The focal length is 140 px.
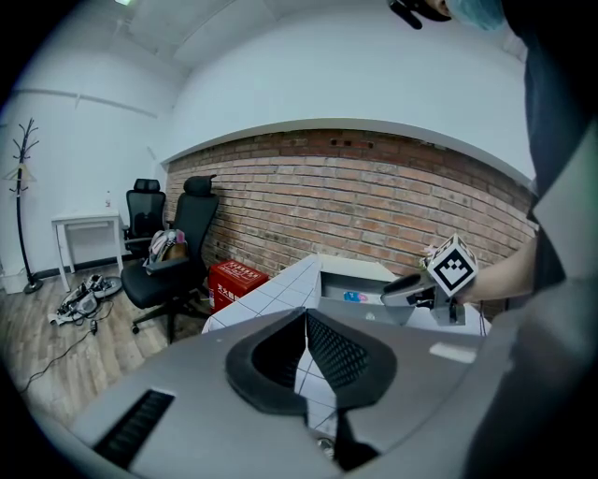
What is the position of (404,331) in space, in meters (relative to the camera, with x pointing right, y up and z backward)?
(0.062, -0.056, -0.064)

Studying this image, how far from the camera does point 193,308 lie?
2.821 ft

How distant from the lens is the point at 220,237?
42.13 inches

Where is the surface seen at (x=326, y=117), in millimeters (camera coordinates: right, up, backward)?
(121, 563, -532)

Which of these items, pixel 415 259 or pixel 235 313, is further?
pixel 415 259

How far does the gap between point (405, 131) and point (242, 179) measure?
101.0 centimetres

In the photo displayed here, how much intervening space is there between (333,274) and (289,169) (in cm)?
66.3

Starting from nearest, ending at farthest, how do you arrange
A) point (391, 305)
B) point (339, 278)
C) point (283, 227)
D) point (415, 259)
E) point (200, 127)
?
1. point (391, 305)
2. point (339, 278)
3. point (415, 259)
4. point (283, 227)
5. point (200, 127)

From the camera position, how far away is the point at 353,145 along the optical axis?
2.068 ft

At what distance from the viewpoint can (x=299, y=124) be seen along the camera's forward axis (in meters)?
0.633

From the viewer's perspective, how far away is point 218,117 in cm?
80.7

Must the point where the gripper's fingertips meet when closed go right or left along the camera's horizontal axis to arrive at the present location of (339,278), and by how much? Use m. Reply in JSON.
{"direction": "right", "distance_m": 0.108}

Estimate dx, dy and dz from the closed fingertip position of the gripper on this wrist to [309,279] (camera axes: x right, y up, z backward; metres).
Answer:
(0.024, -0.088, -0.365)

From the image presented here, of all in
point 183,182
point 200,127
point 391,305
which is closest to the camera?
point 391,305

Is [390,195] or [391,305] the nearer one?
[391,305]

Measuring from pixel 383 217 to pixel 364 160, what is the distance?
0.988ft

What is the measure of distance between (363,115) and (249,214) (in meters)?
0.858

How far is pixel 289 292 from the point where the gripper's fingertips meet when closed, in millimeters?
284

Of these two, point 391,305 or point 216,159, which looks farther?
point 216,159

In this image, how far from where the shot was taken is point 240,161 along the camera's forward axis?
0.919 m

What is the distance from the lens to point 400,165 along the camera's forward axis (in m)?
0.557

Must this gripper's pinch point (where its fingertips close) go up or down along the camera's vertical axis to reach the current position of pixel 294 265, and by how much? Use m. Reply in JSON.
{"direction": "down", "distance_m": 0.059}

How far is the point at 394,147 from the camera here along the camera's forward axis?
0.553 metres

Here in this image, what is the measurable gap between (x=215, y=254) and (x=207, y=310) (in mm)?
515

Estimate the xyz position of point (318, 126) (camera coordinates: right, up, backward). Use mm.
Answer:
(93, 590, -628)

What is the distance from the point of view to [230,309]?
26.3 centimetres

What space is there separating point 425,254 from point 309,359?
683 millimetres
